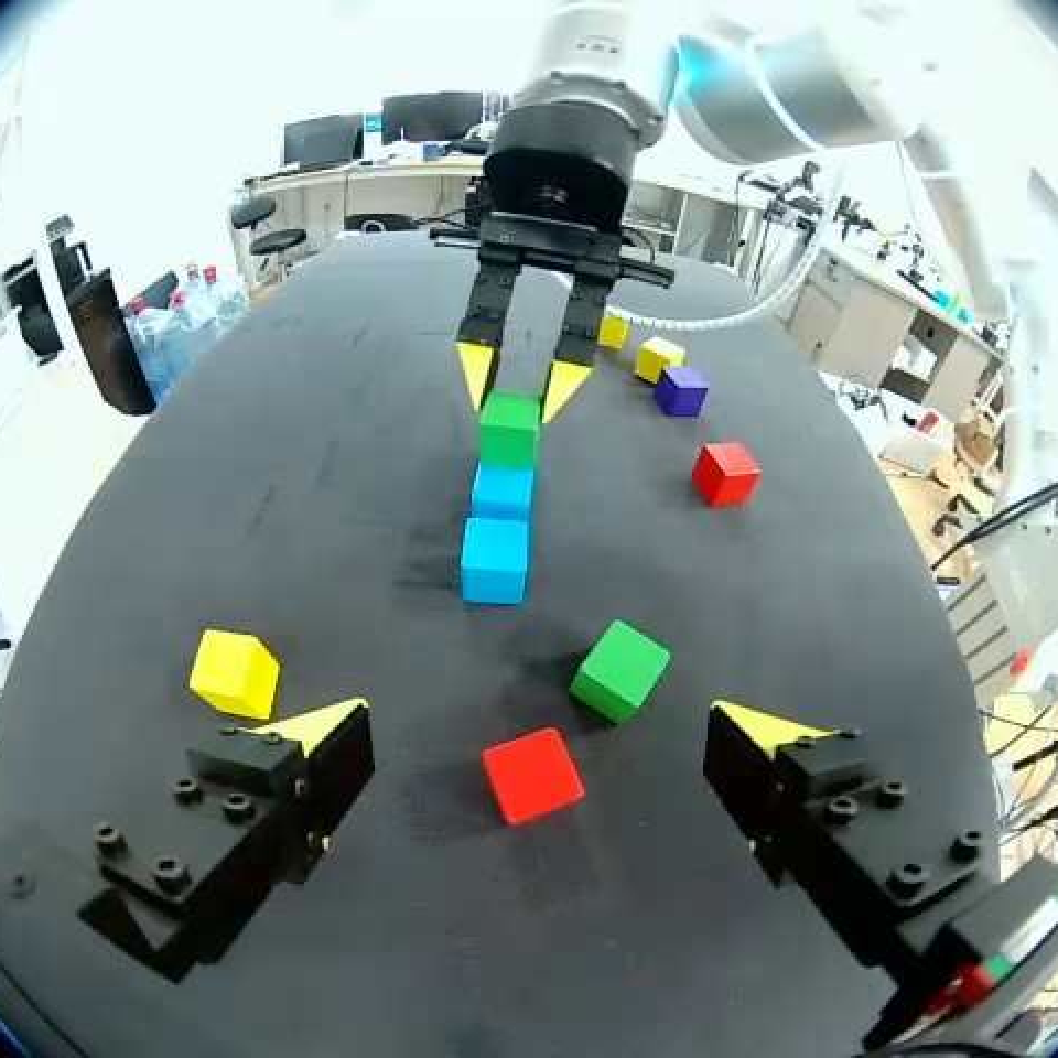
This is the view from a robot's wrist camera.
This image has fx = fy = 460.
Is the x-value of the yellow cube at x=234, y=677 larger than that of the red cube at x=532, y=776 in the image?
no
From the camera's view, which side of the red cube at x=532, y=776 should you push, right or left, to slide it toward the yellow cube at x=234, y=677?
right
